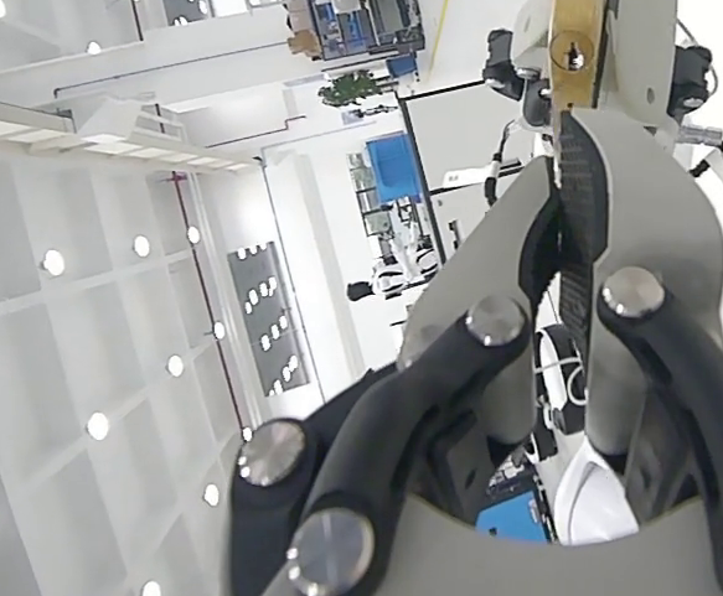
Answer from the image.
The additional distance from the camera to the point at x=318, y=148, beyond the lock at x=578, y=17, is 649.4 centimeters.
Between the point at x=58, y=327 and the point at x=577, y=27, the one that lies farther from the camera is the point at x=58, y=327.
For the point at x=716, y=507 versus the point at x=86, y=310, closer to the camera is the point at x=716, y=507.
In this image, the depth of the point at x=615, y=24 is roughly 14.6 centimeters.
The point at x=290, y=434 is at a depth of 8.8 centimeters.
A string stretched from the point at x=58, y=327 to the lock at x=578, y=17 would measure 533.6 centimeters.
